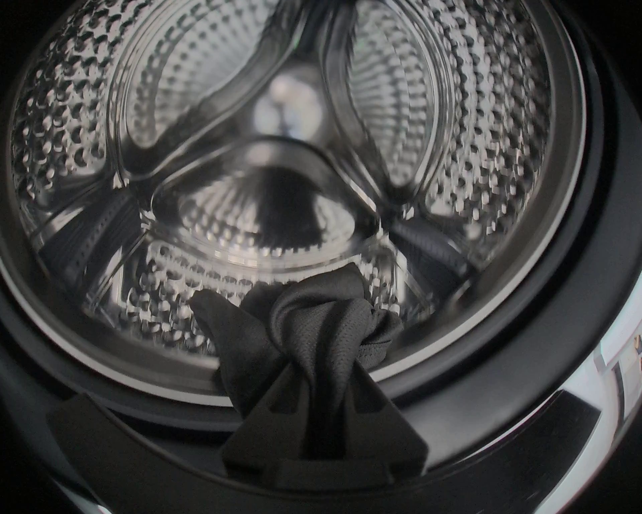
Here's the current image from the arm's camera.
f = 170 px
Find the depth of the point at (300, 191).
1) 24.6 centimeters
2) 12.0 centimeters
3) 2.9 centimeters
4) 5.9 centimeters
1)
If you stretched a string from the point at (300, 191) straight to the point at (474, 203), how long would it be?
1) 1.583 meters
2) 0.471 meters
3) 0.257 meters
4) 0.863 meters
3)
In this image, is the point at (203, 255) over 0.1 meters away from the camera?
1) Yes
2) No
1)
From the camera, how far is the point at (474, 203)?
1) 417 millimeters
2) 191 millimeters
2)
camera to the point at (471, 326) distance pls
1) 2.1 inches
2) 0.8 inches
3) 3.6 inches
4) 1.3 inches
3)
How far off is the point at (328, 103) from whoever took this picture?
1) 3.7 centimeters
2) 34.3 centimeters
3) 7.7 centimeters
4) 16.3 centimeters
4)
